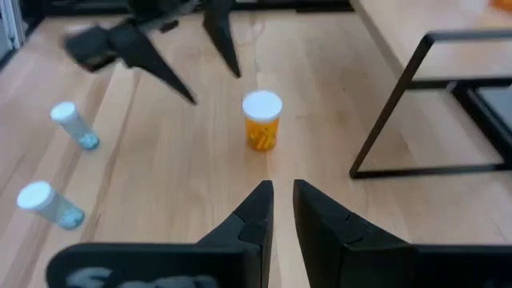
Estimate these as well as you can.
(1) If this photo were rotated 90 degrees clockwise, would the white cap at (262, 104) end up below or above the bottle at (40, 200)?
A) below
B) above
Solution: A
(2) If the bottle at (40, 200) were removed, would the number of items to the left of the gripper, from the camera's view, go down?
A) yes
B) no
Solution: A
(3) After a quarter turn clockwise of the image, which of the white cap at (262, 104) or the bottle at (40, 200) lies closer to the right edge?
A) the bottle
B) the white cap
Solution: B
